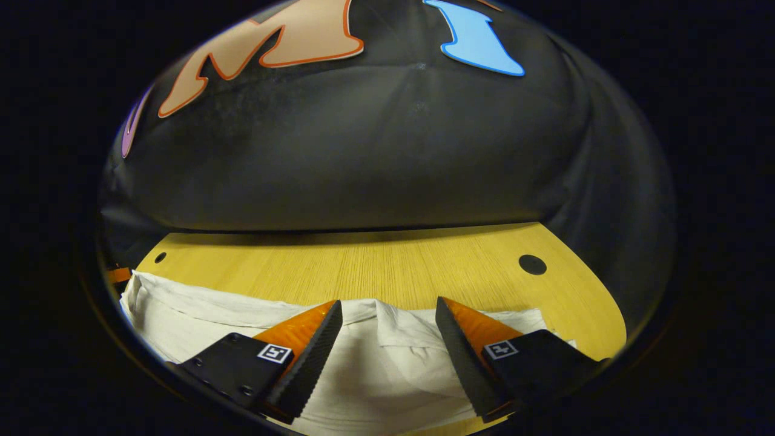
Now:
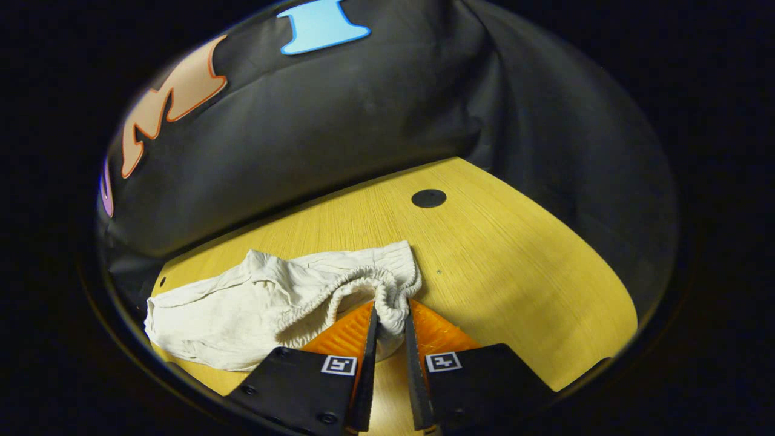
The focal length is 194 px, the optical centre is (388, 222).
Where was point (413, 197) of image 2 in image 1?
[519, 261]
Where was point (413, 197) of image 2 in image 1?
[519, 260]
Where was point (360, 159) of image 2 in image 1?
[480, 206]
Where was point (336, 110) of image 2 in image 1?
[488, 148]
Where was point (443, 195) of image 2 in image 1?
[543, 264]
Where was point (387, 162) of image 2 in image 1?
[496, 214]
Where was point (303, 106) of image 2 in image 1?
[461, 127]
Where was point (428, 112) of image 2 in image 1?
[544, 177]
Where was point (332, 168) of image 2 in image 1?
[451, 207]
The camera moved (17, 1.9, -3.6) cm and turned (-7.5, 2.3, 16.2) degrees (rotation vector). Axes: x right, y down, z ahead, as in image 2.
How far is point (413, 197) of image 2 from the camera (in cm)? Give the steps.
Same point in image 1: (519, 260)
Lens distortion: too large to triangulate
Depth ≈ 30.9 cm
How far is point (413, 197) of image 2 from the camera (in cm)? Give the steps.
Same point in image 1: (519, 260)
Lens distortion: too large to triangulate
Depth ≈ 31.1 cm
